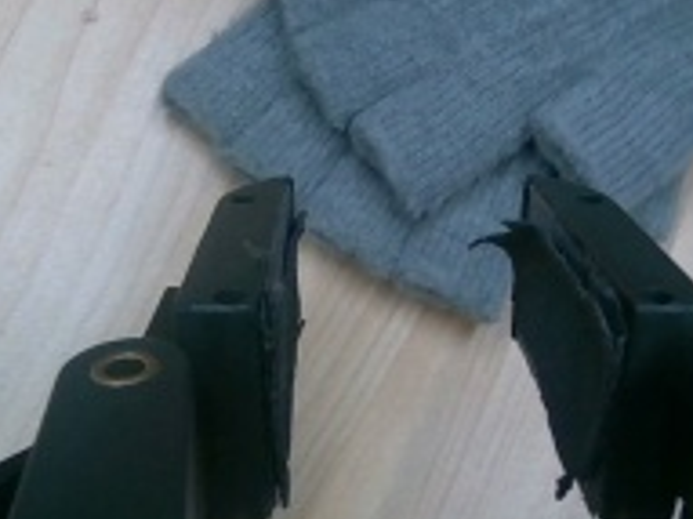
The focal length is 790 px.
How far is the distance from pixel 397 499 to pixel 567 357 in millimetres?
78

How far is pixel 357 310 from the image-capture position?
17.3cm

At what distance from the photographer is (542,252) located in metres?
0.101

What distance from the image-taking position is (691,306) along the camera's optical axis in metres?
0.077

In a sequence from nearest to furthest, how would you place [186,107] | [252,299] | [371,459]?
[252,299] < [371,459] < [186,107]

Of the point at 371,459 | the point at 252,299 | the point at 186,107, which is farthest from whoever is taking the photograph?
the point at 186,107

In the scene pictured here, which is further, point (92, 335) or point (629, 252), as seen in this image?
point (92, 335)

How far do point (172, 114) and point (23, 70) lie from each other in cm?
3.7

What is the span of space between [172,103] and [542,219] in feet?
0.363

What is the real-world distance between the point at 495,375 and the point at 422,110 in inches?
2.41

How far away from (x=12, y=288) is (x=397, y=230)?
84mm

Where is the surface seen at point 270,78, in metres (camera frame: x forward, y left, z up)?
(0.186, 0.018, 0.043)

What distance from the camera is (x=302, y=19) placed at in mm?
186

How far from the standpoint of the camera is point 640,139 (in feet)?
0.573

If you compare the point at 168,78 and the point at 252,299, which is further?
the point at 168,78

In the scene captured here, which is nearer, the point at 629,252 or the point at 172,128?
the point at 629,252

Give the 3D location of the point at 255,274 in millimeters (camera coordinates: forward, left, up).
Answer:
(86, 10, -2)

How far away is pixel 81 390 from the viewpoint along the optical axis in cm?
7.3

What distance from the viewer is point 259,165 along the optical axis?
0.584ft

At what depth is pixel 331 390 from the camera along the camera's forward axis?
16.7cm

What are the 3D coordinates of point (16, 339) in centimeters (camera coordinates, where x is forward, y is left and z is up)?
(16.5, 6.9, -1.7)

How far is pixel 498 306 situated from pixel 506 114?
0.044 metres

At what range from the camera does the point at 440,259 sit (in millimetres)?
172
